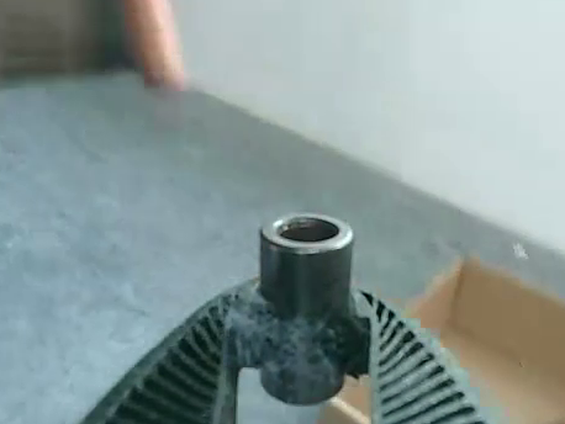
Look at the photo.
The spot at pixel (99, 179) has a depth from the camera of 482 millimetres.
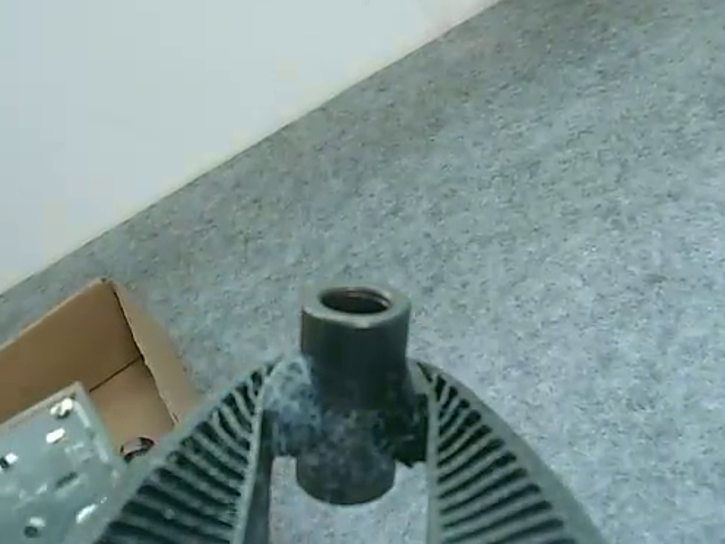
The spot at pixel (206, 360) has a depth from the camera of 336 millimetres.
